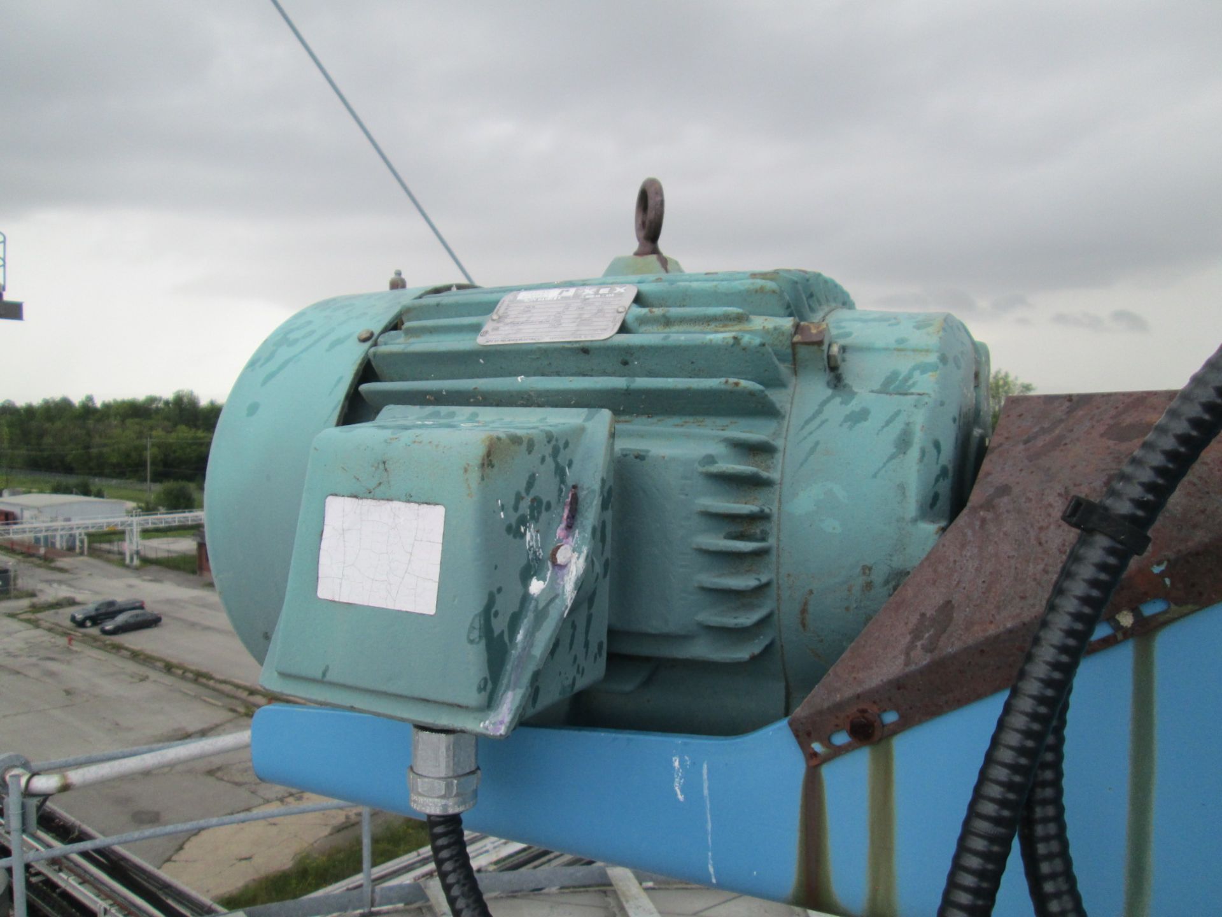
Q1. Do you know how wide the conduit fitting seen at (x=443, y=772) is? I need it in centimetres. Digits only.
A1. 4.9

Q2. I want to know how far the black zip tie seen at (x=1105, y=525) is from the conduit fitting seen at (x=443, y=772). I need it in centimetres. Digits only.
A2. 45.6

Q3. need width of the blank white label on junction box seen at (x=382, y=553)
I need it in centimetres. Digits only.
A3. 7.9

Q4. Longest side of the black zip tie seen at (x=1105, y=525) — how long? I need it in centimetres. Digits only.
A4. 4.9

Q5. The blank white label on junction box seen at (x=382, y=553) from the teal electric motor seen at (x=585, y=491), distance? I need it in centimetres. Digits only.
A5. 15.1

Q6. I want to know how far the teal electric motor seen at (x=585, y=491) is from the camera. I need it in centimetres. Digits only.
A6. 87.2

